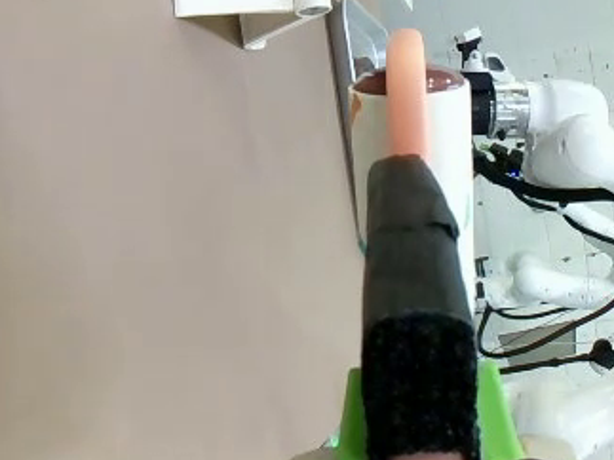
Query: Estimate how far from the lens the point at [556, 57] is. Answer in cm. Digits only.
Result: 408.1
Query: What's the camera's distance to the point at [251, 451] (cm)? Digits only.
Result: 47.0
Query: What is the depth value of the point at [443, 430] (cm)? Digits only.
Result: 9.9
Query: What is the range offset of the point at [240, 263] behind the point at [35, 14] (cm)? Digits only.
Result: 20.0
